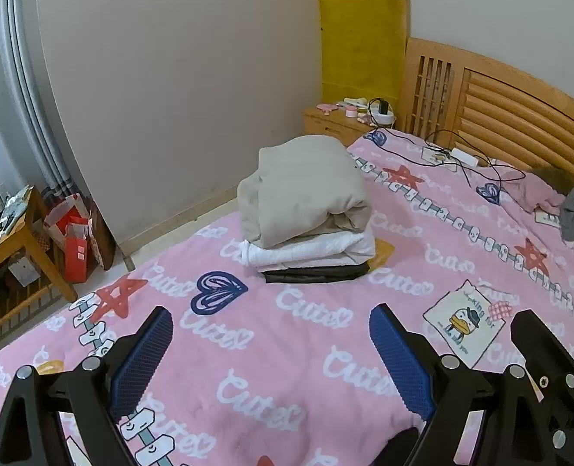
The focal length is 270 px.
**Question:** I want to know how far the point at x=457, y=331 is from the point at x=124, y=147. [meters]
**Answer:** approx. 1.41 m

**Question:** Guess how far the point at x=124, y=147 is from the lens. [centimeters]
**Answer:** approx. 102 cm

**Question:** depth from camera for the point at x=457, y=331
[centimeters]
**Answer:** approx. 46 cm

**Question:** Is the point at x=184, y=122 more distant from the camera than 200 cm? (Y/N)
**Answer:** N

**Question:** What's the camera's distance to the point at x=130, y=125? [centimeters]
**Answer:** approx. 99 cm

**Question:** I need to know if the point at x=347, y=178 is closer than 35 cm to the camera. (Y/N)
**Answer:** N

